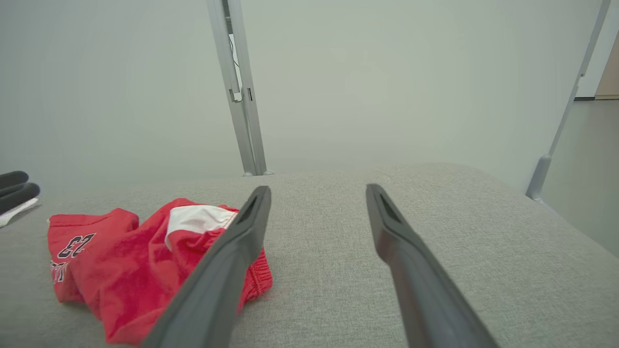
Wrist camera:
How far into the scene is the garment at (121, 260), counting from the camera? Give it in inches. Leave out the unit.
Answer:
8.0
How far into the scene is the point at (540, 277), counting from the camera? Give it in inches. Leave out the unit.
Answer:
9.1
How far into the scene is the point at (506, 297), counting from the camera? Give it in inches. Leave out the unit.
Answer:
8.5
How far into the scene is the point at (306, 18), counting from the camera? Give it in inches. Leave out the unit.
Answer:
23.8
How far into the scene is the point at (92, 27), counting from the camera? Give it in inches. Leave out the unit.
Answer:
23.3
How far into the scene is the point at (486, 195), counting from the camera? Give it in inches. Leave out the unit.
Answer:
14.7
